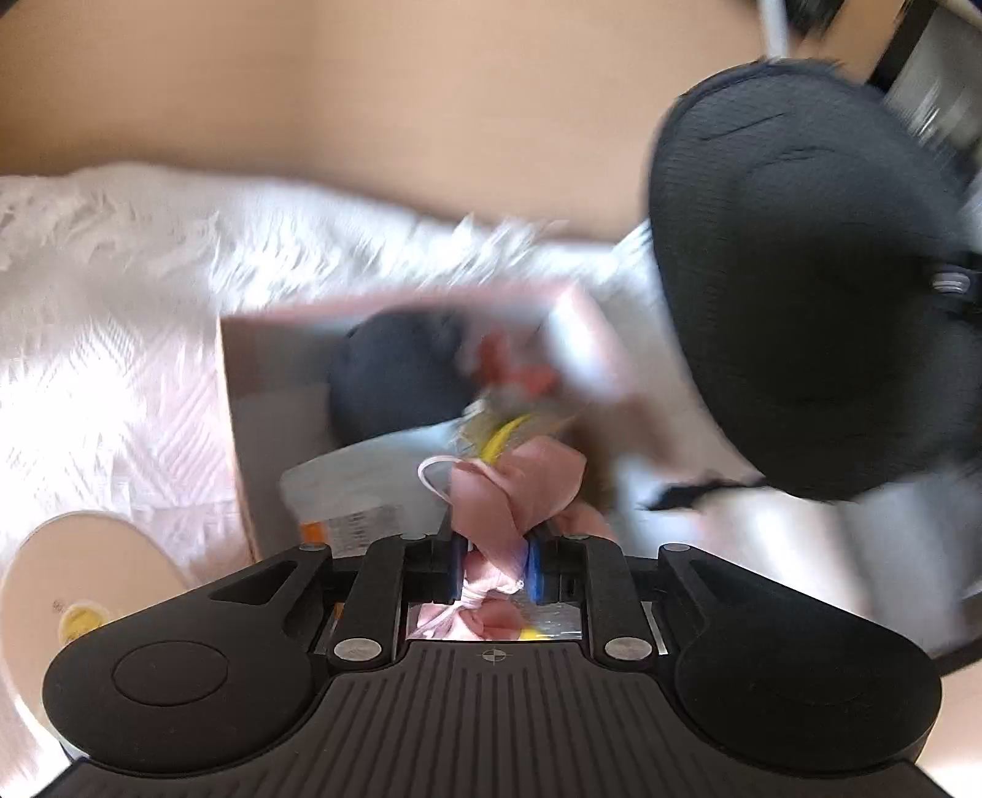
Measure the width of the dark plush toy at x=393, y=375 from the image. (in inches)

About 2.2 in

